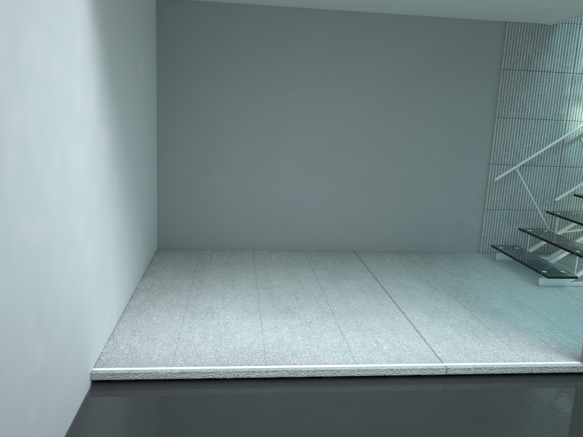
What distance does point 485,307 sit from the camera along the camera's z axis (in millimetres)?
3287

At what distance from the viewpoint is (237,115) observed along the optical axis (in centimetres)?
411

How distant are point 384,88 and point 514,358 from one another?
2391 millimetres

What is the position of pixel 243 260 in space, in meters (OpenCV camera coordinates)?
(-0.39, 0.48, 4.04)

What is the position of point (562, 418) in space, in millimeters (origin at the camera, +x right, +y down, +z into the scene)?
(1188, 955, 2214)

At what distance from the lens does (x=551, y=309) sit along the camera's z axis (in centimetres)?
331

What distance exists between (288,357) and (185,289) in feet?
3.64

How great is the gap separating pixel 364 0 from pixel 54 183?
2.68 meters

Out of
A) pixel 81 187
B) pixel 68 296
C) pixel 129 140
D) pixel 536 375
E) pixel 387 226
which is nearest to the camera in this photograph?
pixel 68 296

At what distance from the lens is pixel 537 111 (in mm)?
4367

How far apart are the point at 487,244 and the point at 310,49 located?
2329 mm

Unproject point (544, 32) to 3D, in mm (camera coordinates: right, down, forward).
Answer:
(2125, -1422, 4247)

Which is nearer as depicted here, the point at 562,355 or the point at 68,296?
the point at 68,296

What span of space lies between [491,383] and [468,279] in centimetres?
142

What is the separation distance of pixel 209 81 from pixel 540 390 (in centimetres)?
309

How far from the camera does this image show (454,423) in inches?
84.5

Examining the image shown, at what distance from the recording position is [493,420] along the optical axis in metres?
2.18

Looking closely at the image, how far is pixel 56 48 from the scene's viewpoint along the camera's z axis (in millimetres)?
1770

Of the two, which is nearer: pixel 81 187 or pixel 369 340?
pixel 81 187

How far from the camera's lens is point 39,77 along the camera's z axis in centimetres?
162

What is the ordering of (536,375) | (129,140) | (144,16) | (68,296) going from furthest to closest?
(144,16) > (129,140) > (536,375) > (68,296)

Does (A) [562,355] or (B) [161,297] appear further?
(B) [161,297]

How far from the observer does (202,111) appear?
4078 millimetres
